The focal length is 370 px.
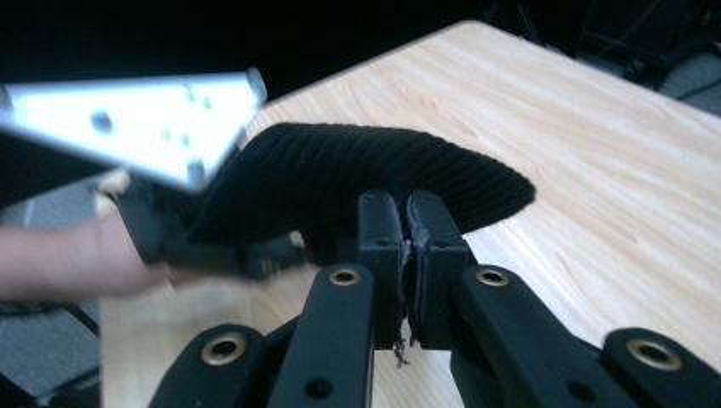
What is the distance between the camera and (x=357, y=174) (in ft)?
0.34

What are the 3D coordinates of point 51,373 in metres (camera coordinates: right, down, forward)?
(-0.815, 0.449, 0.972)

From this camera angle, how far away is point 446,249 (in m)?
0.07

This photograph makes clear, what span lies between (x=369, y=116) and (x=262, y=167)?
1.201 ft

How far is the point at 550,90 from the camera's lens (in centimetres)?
43.7

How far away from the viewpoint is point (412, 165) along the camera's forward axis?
99 mm

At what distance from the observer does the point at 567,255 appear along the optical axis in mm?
291

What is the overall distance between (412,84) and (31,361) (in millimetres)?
1245

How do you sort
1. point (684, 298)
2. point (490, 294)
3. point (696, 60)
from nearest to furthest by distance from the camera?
point (490, 294), point (684, 298), point (696, 60)

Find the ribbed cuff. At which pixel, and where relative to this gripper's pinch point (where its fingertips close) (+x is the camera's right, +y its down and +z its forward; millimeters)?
[357,170], offset (-9, -16, -11)

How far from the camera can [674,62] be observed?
137.3 centimetres

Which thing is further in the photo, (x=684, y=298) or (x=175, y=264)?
(x=684, y=298)

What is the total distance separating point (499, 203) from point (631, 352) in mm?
56

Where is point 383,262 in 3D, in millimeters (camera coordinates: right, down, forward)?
(5, 12, 78)

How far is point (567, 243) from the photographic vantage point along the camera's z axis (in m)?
0.30

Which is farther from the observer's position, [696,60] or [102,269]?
[696,60]

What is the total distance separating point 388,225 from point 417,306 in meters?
0.02

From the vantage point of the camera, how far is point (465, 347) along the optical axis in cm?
7.1
